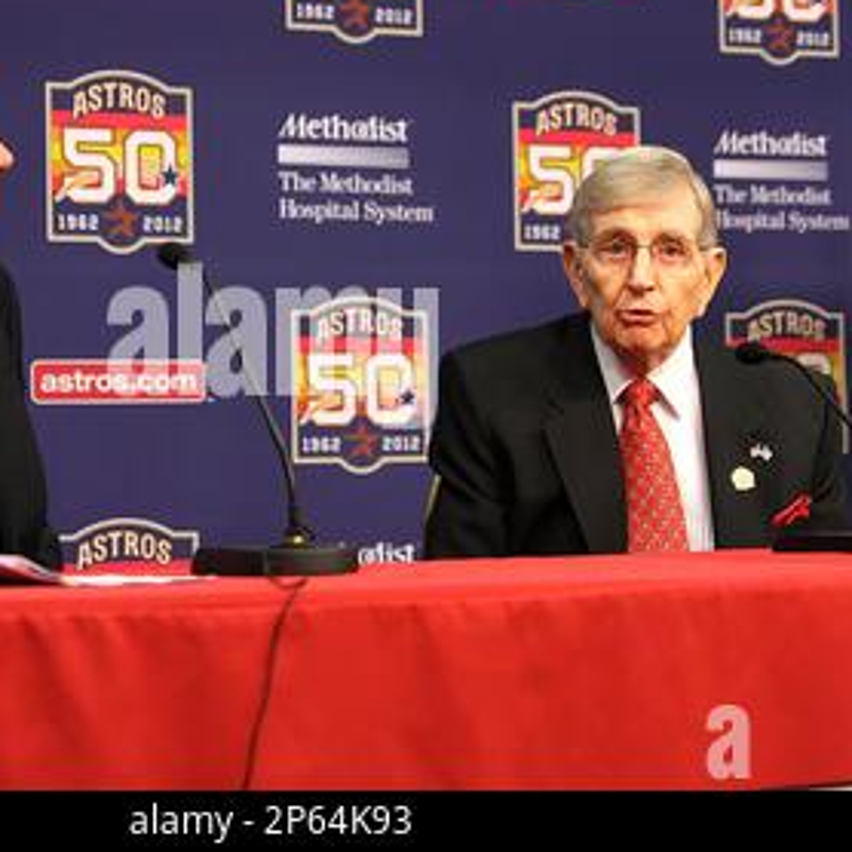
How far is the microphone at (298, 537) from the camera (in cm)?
560.4
